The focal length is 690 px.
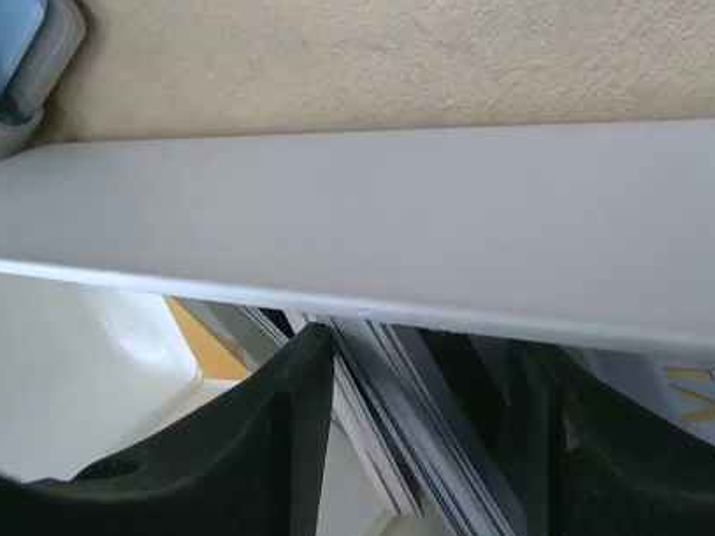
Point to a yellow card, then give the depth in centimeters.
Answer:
(213, 340), 25.7 centimeters

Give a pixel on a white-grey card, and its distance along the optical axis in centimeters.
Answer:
(714, 401), 14.8 centimeters

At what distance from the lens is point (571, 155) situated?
12.8 centimetres

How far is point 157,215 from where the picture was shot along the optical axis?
154mm

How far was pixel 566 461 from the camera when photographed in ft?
0.30

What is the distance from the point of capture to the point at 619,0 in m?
0.13

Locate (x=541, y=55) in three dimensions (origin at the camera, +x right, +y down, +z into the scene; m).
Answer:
(0.039, -0.045, 0.143)

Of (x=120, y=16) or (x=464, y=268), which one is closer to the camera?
(x=464, y=268)

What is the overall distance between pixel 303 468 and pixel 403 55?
97mm

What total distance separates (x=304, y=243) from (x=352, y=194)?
2.1 cm

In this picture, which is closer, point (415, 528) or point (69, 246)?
point (69, 246)

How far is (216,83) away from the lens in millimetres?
200

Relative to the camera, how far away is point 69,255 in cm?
14.1

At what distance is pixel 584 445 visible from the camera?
0.08 meters

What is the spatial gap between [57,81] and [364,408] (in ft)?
0.52

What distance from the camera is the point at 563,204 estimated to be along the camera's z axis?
11.1 centimetres

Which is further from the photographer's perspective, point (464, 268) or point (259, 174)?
point (259, 174)

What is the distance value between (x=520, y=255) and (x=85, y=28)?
17.7cm

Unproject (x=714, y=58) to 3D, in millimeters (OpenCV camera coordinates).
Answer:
(68, -40, 124)
